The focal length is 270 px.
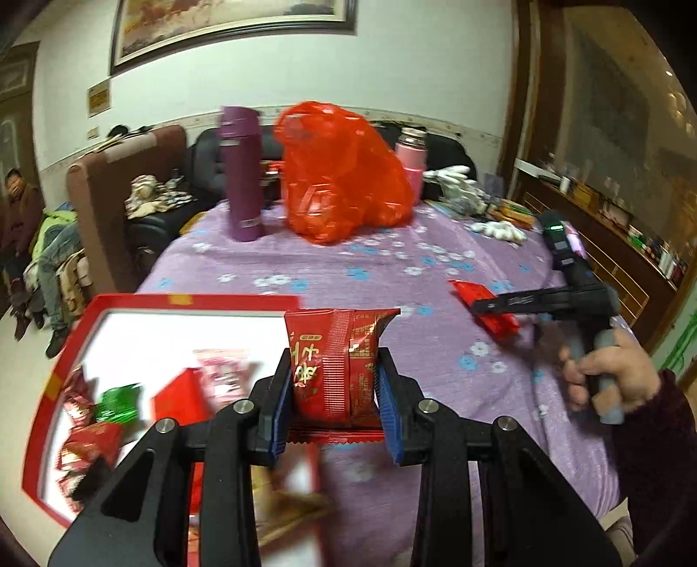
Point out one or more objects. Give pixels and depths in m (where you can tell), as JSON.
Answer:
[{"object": "red box", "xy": [65, 349]}, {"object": "dark-red snack packet", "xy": [335, 362], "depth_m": 0.099}]

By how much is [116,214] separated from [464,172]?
4.827 ft

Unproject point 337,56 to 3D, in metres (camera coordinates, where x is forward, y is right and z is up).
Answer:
(1.264, 0.013, 1.487)

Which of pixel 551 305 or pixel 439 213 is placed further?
pixel 439 213

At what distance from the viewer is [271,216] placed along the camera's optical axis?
20.11 inches

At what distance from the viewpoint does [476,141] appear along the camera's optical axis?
1609 millimetres

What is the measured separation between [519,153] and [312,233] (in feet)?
5.726

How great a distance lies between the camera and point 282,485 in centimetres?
14.8

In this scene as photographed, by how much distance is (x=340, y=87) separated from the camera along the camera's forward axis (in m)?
1.408

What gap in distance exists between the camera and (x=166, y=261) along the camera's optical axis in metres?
0.350

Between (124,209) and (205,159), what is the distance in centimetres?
60.0

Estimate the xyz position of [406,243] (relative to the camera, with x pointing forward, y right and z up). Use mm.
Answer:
(456, 124, 74)

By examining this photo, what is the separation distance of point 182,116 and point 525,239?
211.4cm

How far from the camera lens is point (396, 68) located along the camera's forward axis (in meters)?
1.316

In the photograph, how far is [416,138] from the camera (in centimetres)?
52.0

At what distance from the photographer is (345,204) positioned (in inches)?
16.83

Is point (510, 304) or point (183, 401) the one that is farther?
point (510, 304)

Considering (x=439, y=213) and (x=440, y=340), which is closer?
(x=440, y=340)
